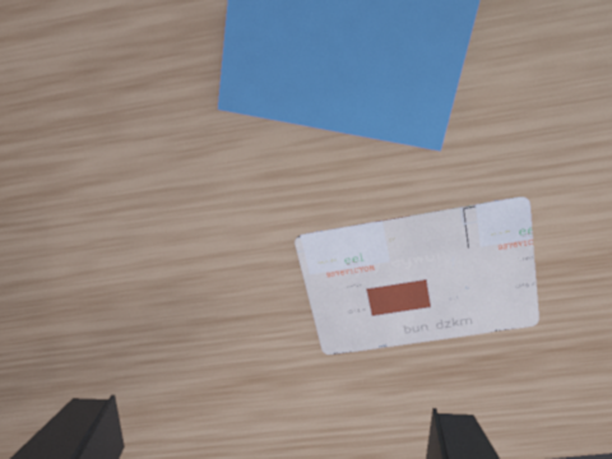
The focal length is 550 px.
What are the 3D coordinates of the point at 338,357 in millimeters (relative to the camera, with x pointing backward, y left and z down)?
(-225, -13, 53)

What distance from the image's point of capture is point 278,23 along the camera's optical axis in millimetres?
176

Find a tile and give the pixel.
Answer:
(348, 64)

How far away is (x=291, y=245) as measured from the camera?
0.680 ft

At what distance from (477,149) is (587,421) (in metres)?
0.129

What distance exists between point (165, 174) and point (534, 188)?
0.434 feet

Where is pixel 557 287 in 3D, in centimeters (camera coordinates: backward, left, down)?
(-20.3, -9.5, 2.2)

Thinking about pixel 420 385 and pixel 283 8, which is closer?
pixel 283 8

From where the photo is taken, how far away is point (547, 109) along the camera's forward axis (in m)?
0.179

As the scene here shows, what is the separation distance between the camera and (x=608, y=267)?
198 mm

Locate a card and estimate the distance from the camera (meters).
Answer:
[422,277], 0.206 meters

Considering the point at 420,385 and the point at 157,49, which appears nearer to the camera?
the point at 157,49

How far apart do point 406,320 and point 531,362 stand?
2.14 inches

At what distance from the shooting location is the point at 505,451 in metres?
0.235

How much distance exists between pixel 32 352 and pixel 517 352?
7.94 inches

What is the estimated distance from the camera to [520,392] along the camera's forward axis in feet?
0.731

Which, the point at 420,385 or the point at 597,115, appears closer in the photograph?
the point at 597,115

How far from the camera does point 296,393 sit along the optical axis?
23.4cm

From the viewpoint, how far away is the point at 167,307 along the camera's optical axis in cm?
22.3
